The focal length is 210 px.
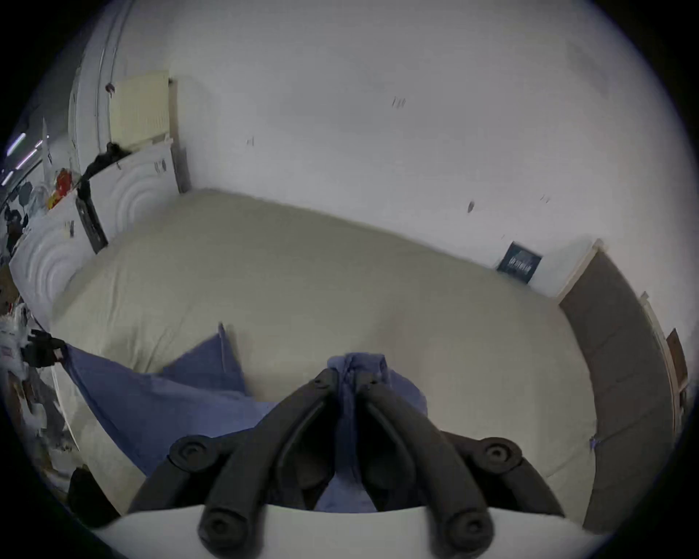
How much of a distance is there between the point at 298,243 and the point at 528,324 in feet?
2.63

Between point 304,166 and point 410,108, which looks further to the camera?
point 304,166

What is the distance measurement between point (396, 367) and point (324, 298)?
22.8 cm

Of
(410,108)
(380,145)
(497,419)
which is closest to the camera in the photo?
(497,419)

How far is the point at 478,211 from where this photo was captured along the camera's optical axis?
0.66 m

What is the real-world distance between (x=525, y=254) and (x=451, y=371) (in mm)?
665

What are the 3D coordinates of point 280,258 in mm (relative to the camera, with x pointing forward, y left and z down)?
(588, 205, -63)

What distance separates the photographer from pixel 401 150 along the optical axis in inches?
24.76

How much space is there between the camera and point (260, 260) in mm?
570

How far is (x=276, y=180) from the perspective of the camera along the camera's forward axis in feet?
2.84

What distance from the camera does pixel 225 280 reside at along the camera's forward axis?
19.46 inches

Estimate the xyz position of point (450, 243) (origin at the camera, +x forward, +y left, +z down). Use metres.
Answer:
(0.774, -0.412, -0.150)

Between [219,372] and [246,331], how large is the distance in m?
0.11

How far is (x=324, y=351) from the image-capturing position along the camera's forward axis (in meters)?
0.39

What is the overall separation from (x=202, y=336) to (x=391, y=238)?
0.67 metres

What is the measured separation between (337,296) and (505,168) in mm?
718

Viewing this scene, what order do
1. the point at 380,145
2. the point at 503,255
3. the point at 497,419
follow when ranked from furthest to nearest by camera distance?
the point at 503,255, the point at 380,145, the point at 497,419

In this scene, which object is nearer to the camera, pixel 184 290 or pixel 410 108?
pixel 184 290

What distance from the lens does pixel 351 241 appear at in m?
0.70

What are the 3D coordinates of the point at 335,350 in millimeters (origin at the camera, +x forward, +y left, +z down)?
(397, 28, 140)

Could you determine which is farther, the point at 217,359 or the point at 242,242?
the point at 242,242

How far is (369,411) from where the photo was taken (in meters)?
0.07

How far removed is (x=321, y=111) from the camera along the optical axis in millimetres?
616
